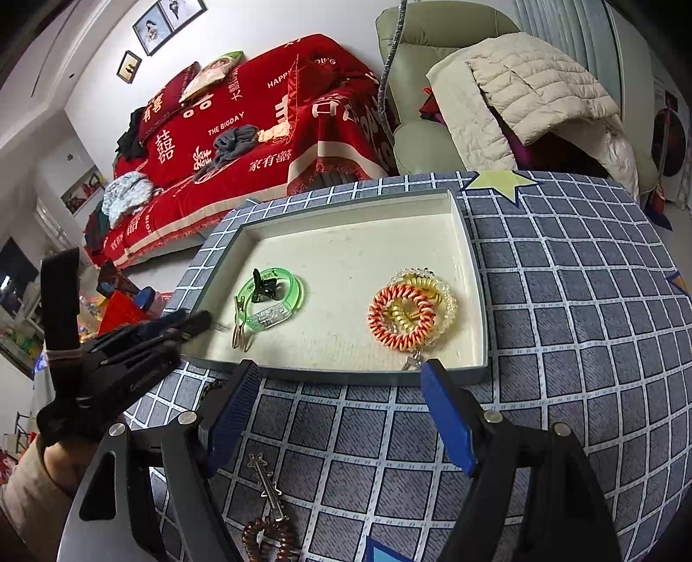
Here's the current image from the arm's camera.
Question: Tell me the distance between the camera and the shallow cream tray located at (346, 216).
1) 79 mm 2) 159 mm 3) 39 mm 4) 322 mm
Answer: 4)

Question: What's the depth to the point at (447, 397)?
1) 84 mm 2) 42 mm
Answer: 1)

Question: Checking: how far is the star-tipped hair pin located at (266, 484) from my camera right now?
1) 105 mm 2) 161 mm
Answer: 2)

